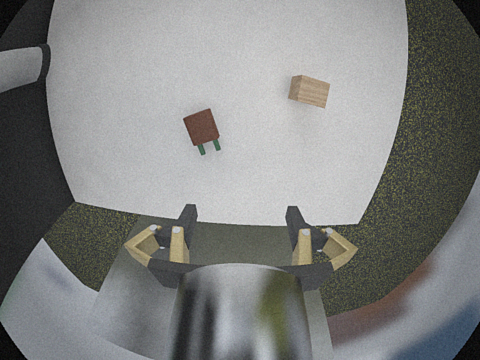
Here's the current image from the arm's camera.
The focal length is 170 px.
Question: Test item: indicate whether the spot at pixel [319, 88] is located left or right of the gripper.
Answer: The answer is right.

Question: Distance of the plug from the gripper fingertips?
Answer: I'd put it at 13.0 centimeters.

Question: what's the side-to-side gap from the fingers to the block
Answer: About 6.9 centimeters right, I think.

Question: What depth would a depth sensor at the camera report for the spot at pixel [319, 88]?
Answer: Roughly 15.2 centimeters from the viewpoint.

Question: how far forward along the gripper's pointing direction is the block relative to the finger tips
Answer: 9.8 centimeters along the approach axis.

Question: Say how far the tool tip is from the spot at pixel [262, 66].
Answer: 17.2 centimeters from the fingertips.

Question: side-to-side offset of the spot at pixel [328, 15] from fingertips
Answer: 11.1 centimeters right, roughly.

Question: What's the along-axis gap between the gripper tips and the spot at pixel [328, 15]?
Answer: 14.4 centimeters or so.

